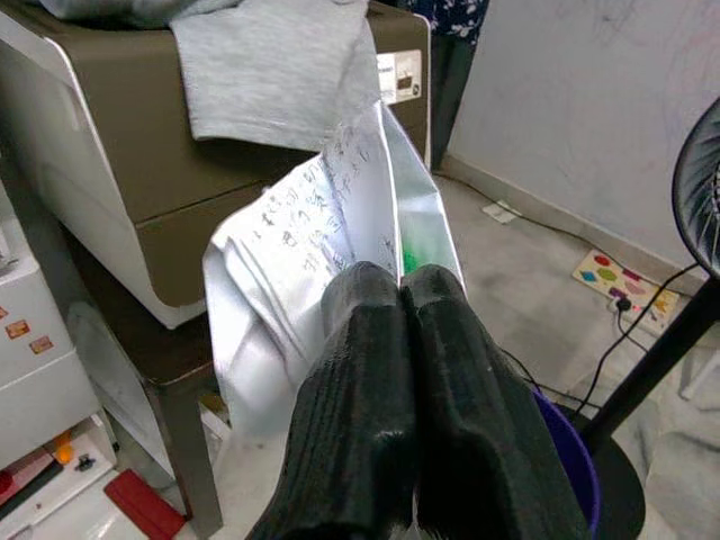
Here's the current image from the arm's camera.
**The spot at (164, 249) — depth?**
34.0 cm or so.

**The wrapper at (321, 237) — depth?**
12.8 cm or so.

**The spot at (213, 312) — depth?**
12.0 cm or so.

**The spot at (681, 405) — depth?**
104.8 cm or so.

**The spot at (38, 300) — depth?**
50.7 cm or so.

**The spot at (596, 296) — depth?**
128.8 cm or so.

